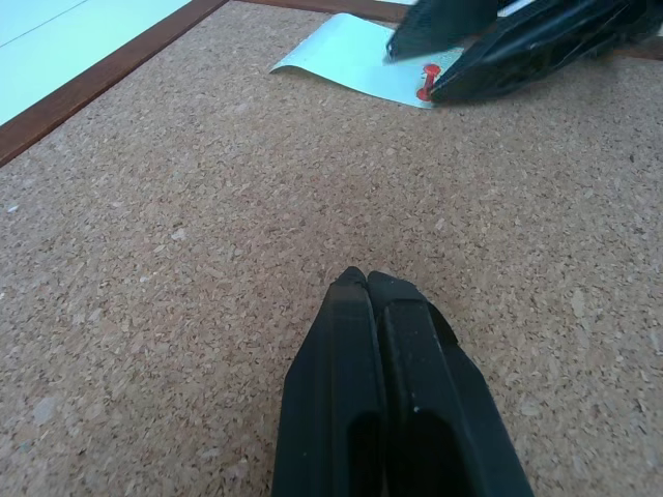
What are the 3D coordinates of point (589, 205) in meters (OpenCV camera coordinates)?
(0.078, -0.014, 0.122)

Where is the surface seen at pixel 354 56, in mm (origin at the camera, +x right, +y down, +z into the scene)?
(10, -87, 181)

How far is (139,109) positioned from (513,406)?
16.5cm

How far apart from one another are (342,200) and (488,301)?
0.170 feet

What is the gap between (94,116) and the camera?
0.160m

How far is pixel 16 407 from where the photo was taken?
90 millimetres

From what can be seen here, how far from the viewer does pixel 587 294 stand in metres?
0.103

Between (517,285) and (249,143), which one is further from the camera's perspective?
(249,143)

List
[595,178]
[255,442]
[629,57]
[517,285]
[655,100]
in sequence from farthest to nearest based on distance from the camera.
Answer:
[629,57] > [655,100] > [595,178] > [517,285] > [255,442]

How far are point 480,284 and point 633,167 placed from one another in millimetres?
76

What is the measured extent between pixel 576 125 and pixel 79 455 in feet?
0.586

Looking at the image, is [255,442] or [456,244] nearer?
[255,442]

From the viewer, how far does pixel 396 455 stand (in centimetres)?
6.1

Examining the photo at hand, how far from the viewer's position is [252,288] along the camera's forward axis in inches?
4.22

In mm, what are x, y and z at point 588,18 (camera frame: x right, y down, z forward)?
(89, -81, 139)

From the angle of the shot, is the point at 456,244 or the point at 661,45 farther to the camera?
the point at 661,45

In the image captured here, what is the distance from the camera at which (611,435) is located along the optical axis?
0.271 feet

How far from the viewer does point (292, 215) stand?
12.3cm

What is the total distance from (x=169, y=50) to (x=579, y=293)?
0.652 ft

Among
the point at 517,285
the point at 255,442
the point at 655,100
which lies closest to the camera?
the point at 255,442

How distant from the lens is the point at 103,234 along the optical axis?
120 millimetres

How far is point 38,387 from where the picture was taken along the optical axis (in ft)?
0.302
